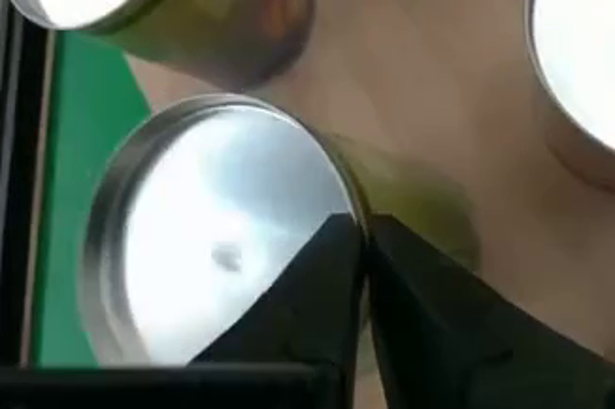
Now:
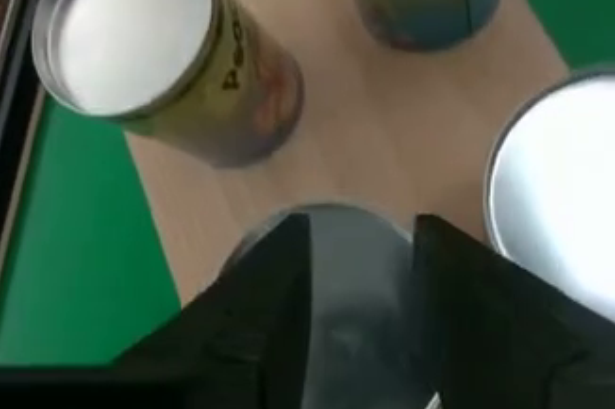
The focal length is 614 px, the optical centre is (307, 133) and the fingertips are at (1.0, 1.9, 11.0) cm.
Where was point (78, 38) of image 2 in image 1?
out of view
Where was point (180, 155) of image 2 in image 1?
[190, 81]
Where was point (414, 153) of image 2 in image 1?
[446, 38]
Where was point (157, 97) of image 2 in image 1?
out of view
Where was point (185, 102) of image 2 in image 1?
out of view
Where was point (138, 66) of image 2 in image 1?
out of view
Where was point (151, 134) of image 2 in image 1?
[153, 57]
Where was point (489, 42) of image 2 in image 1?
out of view
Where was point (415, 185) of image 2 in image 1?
[457, 74]
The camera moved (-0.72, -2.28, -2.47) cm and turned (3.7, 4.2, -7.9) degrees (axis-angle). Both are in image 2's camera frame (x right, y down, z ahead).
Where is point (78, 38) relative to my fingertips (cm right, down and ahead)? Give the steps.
Same point in image 1: out of view, so can't triangulate
Estimated depth ≈ 20.5 cm
Right of the camera = (x − centre x) × depth ÷ focal length = (78 − 307) × 20.5 ÷ 614 = -7.6 cm
Down from the camera = (y − centre y) × depth ÷ focal length = (38 − 133) × 20.5 ÷ 614 = -3.2 cm
Offset = (right, down, depth) − fingertips = (-7.6, -3.2, 20.5) − (1.0, 1.9, 11.0) = (-8.6, -5.1, 9.5) cm
Between the fingers? no
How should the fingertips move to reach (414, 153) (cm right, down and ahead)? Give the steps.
Same point in image 1: (446, 38)
Lens distortion: small
Without the rotation = (446, 38) rotated by (-3.7, -4.2, 7.9) degrees = (407, 96)
Shift in y = 96 − 153 = -57 px
Pixels from centre = 96 − 133 = -37 px
Depth = (focal length × move down − pixels from centre × move ahead) ÷ shift = (614 × (-2.28) − (-37) × (-2.47)) ÷ (-57) = (-1399.92 − 91.39) ÷ (-57) = -1491.31 ÷ (-57) = 26.2 cm
Right of the camera = (x − centre x) × depth ÷ focal length = (414 − 307) × 26.2 ÷ 614 = 4.6 cm
Down from the camera = (y − centre y) × depth ÷ focal length = (153 − 133) × 26.2 ÷ 614 = 0.9 cm
Offset = (right, down, depth) − fingertips = (4.6, 0.9, 26.2) − (1.0, 1.9, 11.0) = (3.6, -1.0, 15.2) cm
Between the fingers? no
